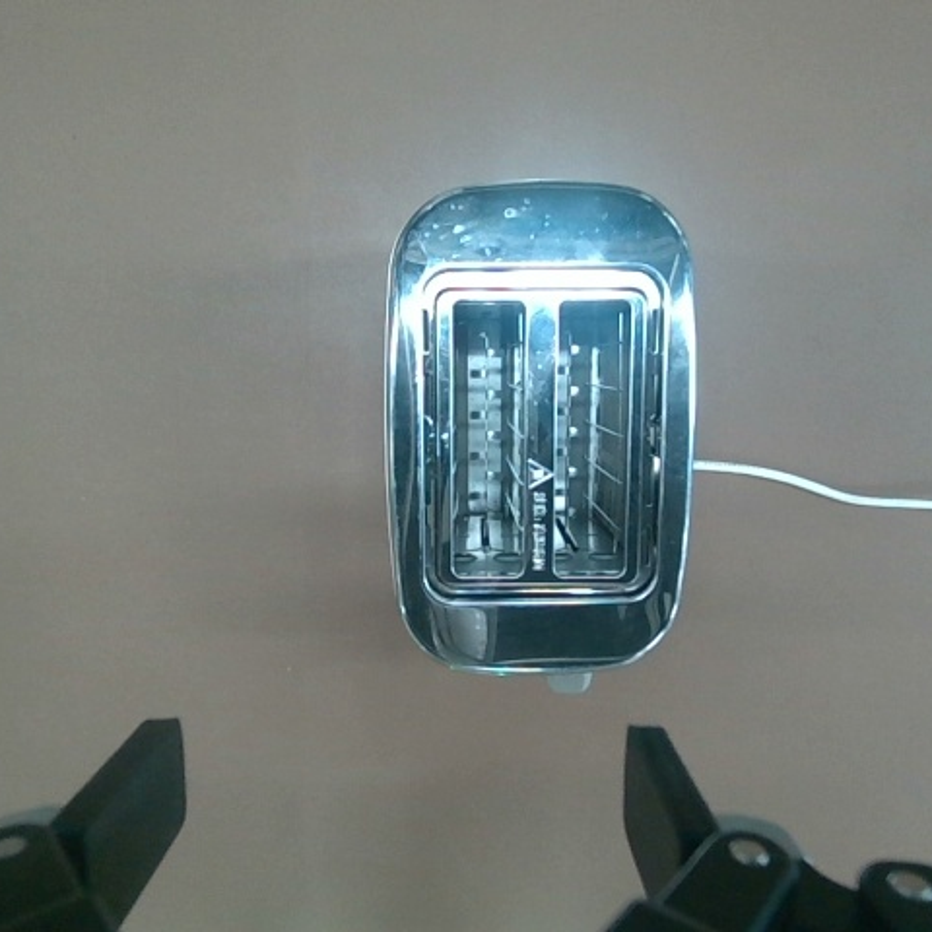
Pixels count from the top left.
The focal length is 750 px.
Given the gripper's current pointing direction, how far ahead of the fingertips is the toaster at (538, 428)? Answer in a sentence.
Depth-wise, along the approach, the toaster at (538, 428) lies in front of the fingers by 22.3 cm.
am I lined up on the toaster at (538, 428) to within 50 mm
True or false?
false
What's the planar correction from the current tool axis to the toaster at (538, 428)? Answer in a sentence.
To line the gripper up with the toaster at (538, 428) in its own frame, it should move 5.2 cm right and 5.5 cm up.
